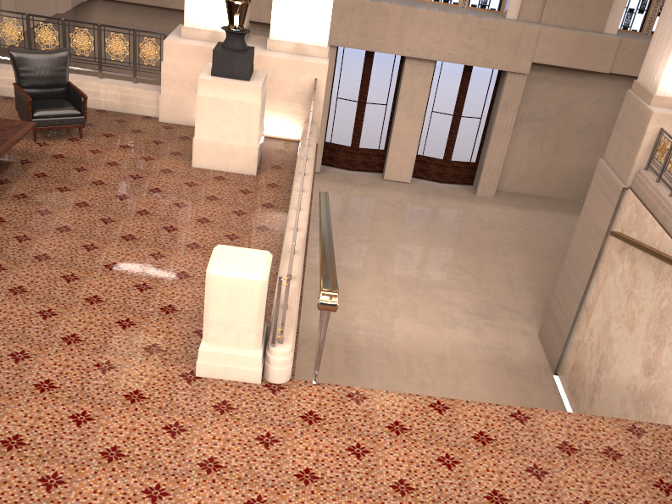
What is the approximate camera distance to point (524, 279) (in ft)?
44.8

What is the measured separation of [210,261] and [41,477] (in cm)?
163

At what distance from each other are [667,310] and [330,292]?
5.06 m

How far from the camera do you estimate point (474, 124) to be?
660 inches

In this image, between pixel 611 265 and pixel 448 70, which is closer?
pixel 611 265

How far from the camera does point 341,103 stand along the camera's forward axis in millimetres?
16619

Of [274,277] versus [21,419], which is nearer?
[21,419]

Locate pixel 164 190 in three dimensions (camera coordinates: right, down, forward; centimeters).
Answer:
(-172, -61, 759)

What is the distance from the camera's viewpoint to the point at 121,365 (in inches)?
195

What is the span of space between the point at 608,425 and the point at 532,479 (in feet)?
3.05

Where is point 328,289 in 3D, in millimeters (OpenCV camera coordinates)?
(-48, 235, 4674)

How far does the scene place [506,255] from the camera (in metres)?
14.5

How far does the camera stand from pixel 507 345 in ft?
37.9

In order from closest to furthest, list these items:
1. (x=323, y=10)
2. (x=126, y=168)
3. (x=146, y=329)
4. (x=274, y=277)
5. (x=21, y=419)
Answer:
(x=21, y=419)
(x=146, y=329)
(x=274, y=277)
(x=126, y=168)
(x=323, y=10)

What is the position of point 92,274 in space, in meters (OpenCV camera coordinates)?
(-1.94, 0.18, 5.95)

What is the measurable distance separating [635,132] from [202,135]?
5.44m

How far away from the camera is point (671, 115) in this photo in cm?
930

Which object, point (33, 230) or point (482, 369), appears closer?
point (33, 230)

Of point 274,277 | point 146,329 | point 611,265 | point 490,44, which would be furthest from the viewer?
point 490,44

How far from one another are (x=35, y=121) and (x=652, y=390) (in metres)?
7.29

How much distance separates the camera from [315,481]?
4234 millimetres

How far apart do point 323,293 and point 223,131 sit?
12.9ft

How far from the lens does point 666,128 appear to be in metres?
9.37
